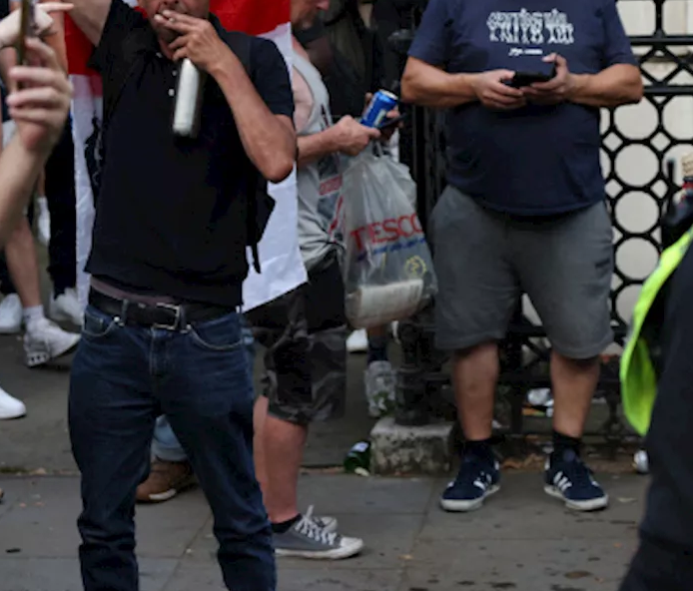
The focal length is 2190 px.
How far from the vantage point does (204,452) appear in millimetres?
5467

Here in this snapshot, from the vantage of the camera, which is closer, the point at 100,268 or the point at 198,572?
the point at 100,268

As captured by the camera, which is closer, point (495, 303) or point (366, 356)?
point (495, 303)

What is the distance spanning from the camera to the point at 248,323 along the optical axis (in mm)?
6734

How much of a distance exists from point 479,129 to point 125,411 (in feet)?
7.30

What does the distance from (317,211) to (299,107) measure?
345mm

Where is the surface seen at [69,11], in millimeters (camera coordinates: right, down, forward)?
(-723, -741, 5679)

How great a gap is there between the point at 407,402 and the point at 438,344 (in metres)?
0.45

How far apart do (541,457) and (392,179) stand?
1.31 meters

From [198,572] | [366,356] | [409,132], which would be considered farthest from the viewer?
[366,356]

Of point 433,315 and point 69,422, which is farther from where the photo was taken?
point 433,315

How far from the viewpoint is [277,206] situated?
20.7 ft

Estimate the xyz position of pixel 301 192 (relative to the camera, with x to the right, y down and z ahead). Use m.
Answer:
(-0.14, -0.32, 6.87)

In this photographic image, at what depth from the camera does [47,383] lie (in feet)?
30.6

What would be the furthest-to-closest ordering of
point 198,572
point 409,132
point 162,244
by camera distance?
1. point 409,132
2. point 198,572
3. point 162,244

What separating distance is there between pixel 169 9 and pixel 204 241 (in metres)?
0.58

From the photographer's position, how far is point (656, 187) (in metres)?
9.60

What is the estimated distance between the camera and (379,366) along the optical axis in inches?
335

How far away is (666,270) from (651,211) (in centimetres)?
638

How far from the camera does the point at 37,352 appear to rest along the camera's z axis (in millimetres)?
9589

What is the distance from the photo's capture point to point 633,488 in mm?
7617

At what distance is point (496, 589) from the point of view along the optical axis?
6557 mm

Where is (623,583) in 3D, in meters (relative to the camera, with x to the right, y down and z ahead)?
(0.35, 0.36, 2.78)
